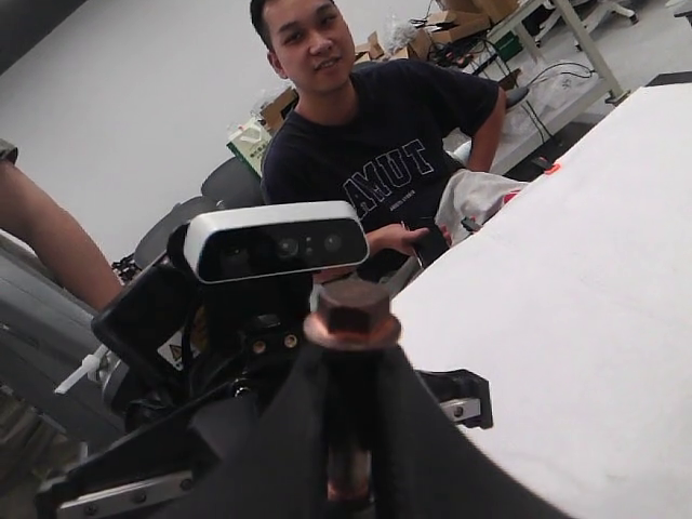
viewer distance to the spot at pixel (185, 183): 144.0 in
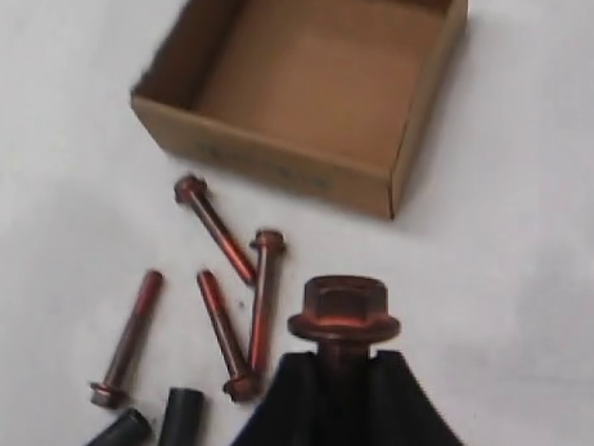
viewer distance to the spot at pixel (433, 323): 12.6 in
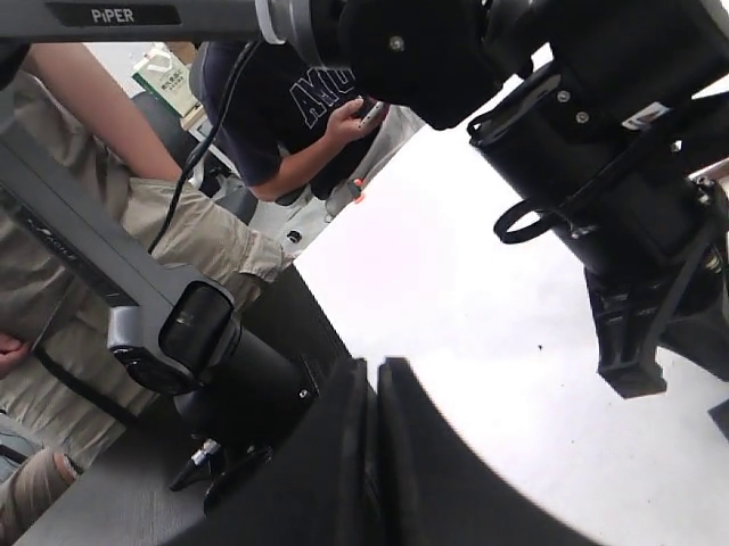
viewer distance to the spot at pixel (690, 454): 11.3 in
